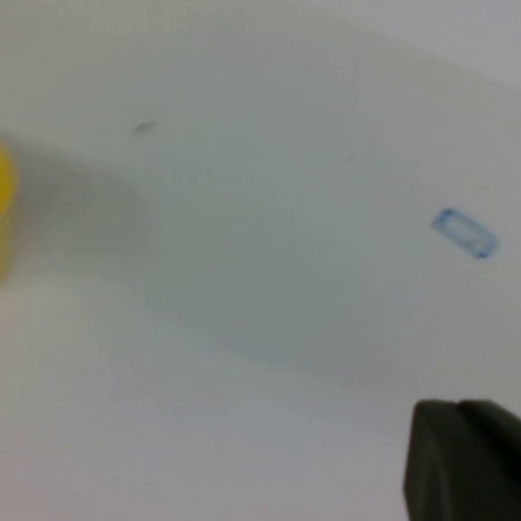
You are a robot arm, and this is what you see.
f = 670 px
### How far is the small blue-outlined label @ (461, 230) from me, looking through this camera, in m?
0.466 m.

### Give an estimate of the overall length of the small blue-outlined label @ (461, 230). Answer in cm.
4.3 cm.

